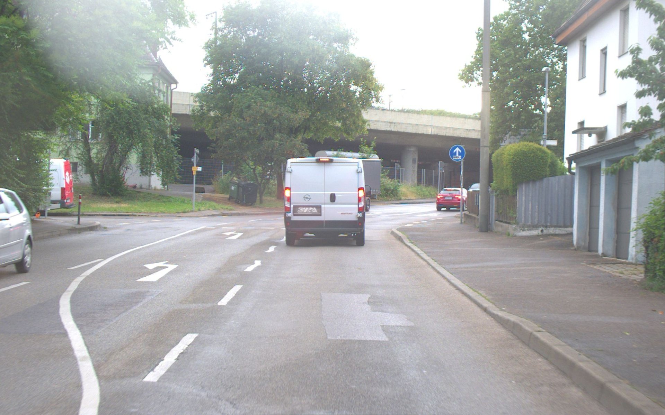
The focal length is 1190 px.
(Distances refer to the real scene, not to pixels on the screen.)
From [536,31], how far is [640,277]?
44637 millimetres

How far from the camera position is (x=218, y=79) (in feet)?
249

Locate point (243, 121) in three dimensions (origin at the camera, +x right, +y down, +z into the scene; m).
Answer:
(-5.24, -4.91, 71.72)

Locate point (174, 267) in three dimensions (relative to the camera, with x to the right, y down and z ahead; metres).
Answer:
(-2.78, 1.15, 21.25)

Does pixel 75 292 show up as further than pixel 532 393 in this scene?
Yes

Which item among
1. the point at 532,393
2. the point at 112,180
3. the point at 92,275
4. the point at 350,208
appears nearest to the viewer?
the point at 532,393

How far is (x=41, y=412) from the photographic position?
7.85 meters

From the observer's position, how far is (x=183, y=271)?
20436 millimetres

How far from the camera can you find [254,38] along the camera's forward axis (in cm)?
7459

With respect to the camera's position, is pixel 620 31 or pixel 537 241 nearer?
pixel 537 241

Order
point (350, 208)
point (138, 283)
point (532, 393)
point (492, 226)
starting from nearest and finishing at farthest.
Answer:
point (532, 393), point (138, 283), point (350, 208), point (492, 226)

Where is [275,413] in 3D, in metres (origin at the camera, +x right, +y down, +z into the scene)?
(-0.36, 1.40, 7.92)

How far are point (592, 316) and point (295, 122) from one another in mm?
57970

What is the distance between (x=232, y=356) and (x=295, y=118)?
200ft

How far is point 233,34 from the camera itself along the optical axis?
3041 inches

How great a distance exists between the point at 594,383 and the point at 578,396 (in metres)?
0.30

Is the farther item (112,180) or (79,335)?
(112,180)

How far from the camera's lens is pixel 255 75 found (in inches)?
2934

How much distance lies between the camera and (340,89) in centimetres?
7511

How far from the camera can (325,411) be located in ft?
26.5

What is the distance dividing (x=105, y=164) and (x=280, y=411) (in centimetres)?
5770

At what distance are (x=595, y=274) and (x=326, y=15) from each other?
187ft

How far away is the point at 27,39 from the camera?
27167mm
